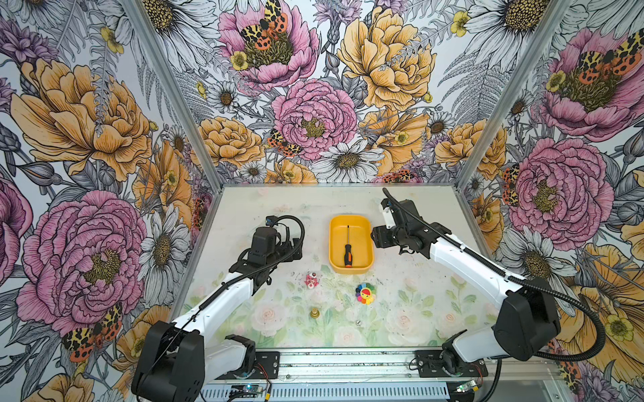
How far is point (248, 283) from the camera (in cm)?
57.8
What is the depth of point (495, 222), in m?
1.028
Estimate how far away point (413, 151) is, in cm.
114.2
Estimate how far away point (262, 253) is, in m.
0.659
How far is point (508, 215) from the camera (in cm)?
95.5
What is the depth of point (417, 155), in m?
1.157
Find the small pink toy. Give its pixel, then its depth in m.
(311, 281), 0.880 m
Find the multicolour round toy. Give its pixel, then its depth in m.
(365, 292), 0.880 m
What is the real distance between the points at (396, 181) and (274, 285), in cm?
76.6
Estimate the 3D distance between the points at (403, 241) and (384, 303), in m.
0.298
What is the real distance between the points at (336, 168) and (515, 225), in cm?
74.3
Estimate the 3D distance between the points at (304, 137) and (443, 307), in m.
0.835
